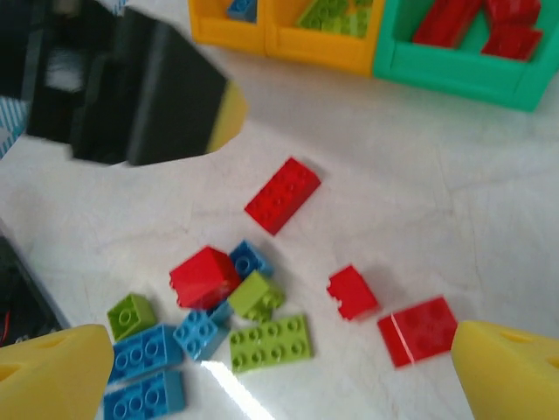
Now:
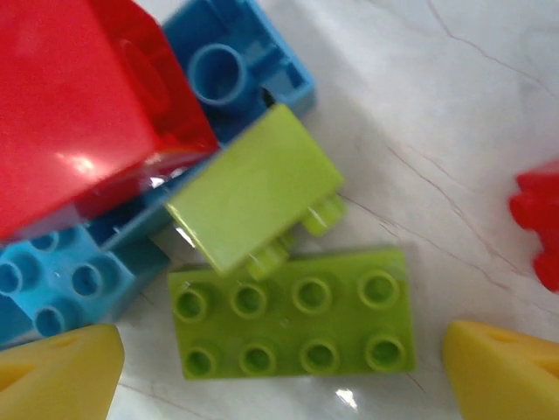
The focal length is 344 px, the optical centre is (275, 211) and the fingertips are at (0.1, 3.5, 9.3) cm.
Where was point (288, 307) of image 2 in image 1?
[265, 337]
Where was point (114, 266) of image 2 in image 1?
[211, 326]
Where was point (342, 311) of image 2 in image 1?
[281, 336]
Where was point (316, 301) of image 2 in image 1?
[273, 333]
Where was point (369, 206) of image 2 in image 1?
[294, 301]
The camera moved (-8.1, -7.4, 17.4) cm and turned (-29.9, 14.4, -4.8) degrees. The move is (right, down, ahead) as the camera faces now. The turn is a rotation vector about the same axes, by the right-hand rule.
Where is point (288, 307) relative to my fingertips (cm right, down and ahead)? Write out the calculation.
Match in image 1: (265, 337)
Lens distortion: small
With the camera's turn undone = (265, 337) rotated by (29.9, -14.4, 4.8) degrees = (174, 147)
Shift in y = 147 - 307 = -160 px
Pixels from centre = 147 - 211 = -64 px
Depth = (focal length * move down - pixels from centre * move ahead) / shift = (344 * (-7.4) - (-64) * 17.4) / (-160) = (-2545.6 - (-1113.6)) / (-160) = -1432 / (-160) = 8.9 cm
Right of the camera = (x - centre x) * depth / focal length = (288 - 275) * 8.9 / 344 = 0.3 cm
Down from the camera = (y - centre y) * depth / focal length = (307 - 211) * 8.9 / 344 = 2.5 cm
From the fingertips = (right, down, depth) - fingertips = (0.3, 2.5, 8.9) - (0.1, 3.5, 9.3) = (0.2, -1.0, -0.4) cm
Between the fingers? maybe
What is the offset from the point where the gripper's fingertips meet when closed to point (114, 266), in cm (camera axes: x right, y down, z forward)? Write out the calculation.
Match in image 1: (211, 326)
Lens distortion: small
With the camera's turn undone = (211, 326) rotated by (29.9, -14.4, 4.8) degrees = (114, 133)
Shift in y = 133 - 266 = -133 px
Pixels from centre = 133 - 211 = -78 px
Depth = (focal length * move down - pixels from centre * move ahead) / shift = (344 * (-7.4) - (-78) * 17.4) / (-133) = (-2545.6 - (-1357.2)) / (-133) = -1188.4 / (-133) = 8.9 cm
Right of the camera = (x - centre x) * depth / focal length = (114 - 275) * 8.9 / 344 = -4.2 cm
Down from the camera = (y - centre y) * depth / focal length = (266 - 211) * 8.9 / 344 = 1.4 cm
From the fingertips = (right, down, depth) - fingertips = (-4.2, 1.4, 8.9) - (0.1, 3.5, 9.3) = (-4.3, -2.1, -0.4) cm
Between the fingers? no
